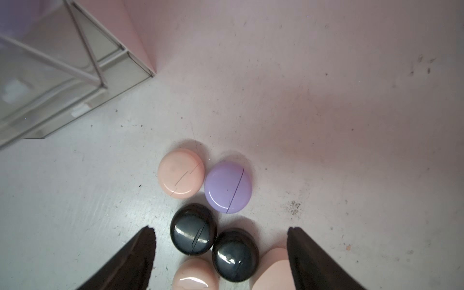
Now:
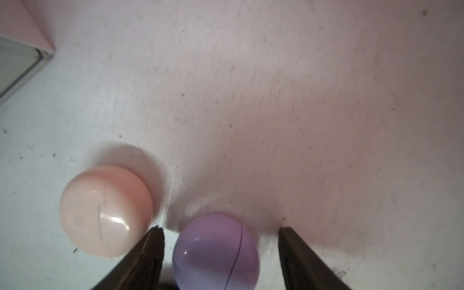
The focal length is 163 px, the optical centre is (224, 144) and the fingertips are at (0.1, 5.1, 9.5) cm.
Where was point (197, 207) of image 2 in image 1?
[219, 160]
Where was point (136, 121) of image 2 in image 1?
[191, 111]
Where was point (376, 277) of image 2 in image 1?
[317, 207]
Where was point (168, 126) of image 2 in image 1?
[208, 114]
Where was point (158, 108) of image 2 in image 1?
[204, 105]
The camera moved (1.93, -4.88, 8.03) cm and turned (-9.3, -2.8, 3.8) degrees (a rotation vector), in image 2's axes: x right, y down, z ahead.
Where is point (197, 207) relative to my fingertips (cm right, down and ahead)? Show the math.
Same point in image 1: (219, 160)
Lens distortion: small
Corrected for the turn = (219, 160) rotated by (9.3, 2.8, -3.8) degrees = (227, 134)
Parallax in y = 134 - 207 = -73 px
Pixels from centre = 134 - 144 = -10 px
Depth = (focal length × move down - pixels from centre × move ahead) / parallax = (163 × (-4.88) - (-10) × 8.03) / (-73) = (-795.44 - (-80.3)) / (-73) = -715.14 / (-73) = 9.8 cm
Right of the camera ≈ -1.6 cm
Down from the camera ≈ 3.5 cm
From the fingertips = (right, down, depth) - fingertips = (-1.6, 3.5, 9.8) - (0.1, 5.1, 9.5) = (-1.7, -1.6, 0.3) cm
If I closed now, would that point be between the fingertips? maybe
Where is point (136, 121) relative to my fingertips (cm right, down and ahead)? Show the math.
Same point in image 1: (191, 111)
Lens distortion: small
Corrected for the turn = (191, 111) rotated by (9.3, 2.8, -3.8) degrees = (195, 85)
Parallax in x = 195 - 136 = 59 px
Pixels from centre = 195 - 224 = -29 px
Depth = (focal length × move right - pixels from centre × move ahead) / parallax = (163 × 1.93 - (-29) × 8.03) / 59 = (314.59 - (-232.87)) / 59 = 547.46 / 59 = 9.3 cm
Right of the camera = (x - centre x) × depth / focal length = (136 - 224) × 9.3 / 163 = -5.0 cm
Down from the camera = (y - centre y) × depth / focal length = (121 - 144) × 9.3 / 163 = -1.3 cm
From the fingertips = (right, down, depth) - fingertips = (-5.0, -1.3, 9.3) - (0.1, 5.1, 9.5) = (-5.1, -6.4, -0.2) cm
If I closed now, would that point be between the fingertips? no
